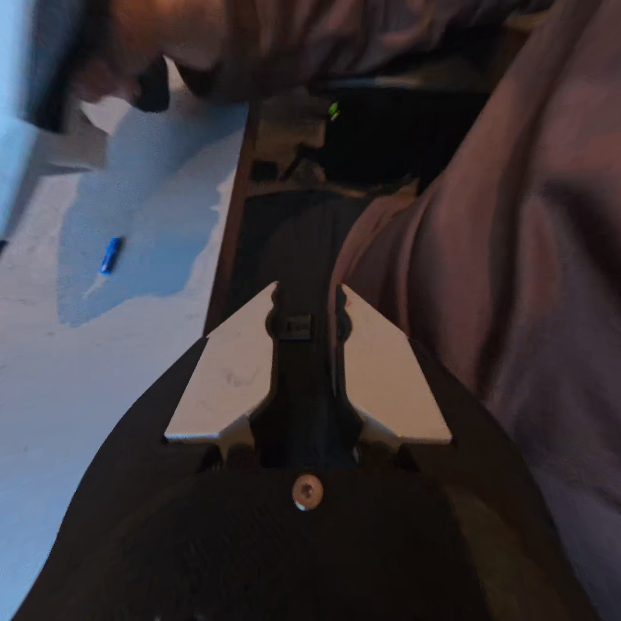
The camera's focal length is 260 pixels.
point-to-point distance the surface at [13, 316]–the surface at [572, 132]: 0.28 metres.
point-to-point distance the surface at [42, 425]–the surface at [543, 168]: 0.26 metres.
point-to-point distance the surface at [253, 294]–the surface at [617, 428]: 0.24 metres.
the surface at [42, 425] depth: 0.14 metres.
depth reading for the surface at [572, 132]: 0.10 metres.
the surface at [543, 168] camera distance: 0.10 metres.
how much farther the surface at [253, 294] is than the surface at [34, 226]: 0.09 metres.
